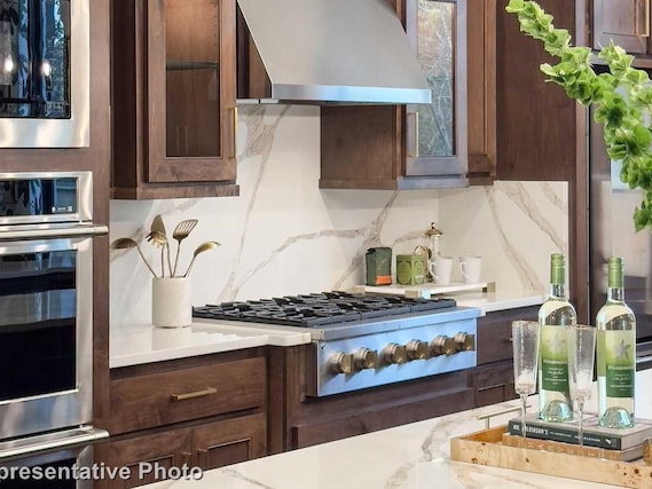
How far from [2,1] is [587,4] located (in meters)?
2.55

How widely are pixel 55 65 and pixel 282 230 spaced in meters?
1.56

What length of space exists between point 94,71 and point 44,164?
11.8 inches

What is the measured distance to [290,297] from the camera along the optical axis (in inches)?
176

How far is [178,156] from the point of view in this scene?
3.73 meters

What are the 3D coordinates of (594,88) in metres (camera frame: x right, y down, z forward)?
(0.41, -0.24, 1.85)

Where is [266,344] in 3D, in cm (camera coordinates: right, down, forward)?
(-18, 30, 364)

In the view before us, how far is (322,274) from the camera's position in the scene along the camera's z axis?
4.65 metres

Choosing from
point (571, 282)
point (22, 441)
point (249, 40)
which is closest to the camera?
point (22, 441)

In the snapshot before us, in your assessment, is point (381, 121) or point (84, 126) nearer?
point (84, 126)

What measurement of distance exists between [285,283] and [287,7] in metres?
1.05

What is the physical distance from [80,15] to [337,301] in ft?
5.12

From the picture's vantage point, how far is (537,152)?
15.7ft

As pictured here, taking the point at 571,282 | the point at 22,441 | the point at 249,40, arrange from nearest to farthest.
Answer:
the point at 22,441
the point at 249,40
the point at 571,282

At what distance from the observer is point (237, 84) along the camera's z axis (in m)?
3.99

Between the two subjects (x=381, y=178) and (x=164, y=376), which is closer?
(x=164, y=376)

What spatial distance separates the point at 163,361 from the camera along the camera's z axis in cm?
340

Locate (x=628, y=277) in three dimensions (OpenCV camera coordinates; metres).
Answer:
(1.22, 0.13, 4.84)

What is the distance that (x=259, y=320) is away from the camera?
3.87 meters

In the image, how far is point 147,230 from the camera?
13.3ft

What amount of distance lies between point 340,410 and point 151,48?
1264mm

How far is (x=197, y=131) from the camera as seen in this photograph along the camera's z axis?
3788 millimetres

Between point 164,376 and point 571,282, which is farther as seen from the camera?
point 571,282
